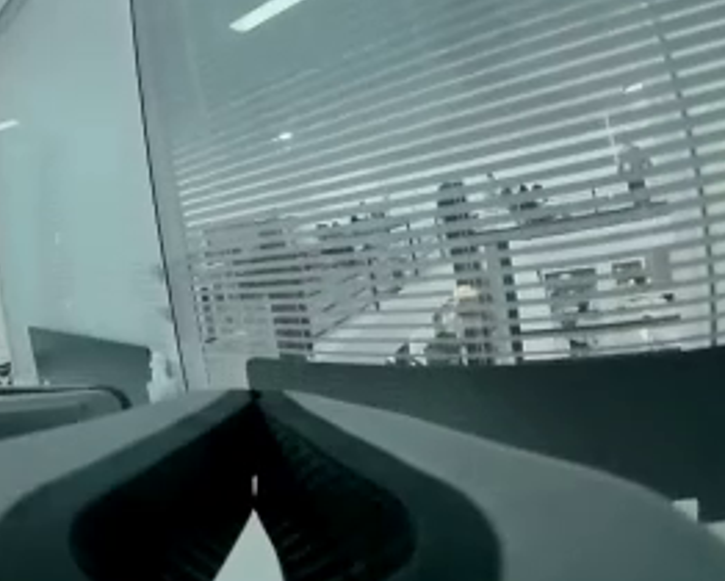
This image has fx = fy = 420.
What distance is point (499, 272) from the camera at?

21.7in.

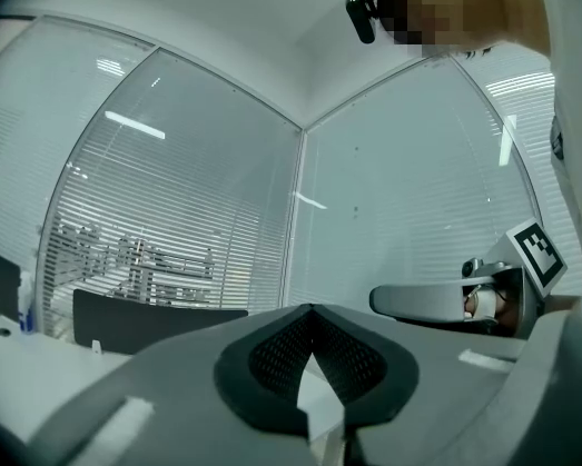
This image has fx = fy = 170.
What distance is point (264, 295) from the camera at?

36.9in.

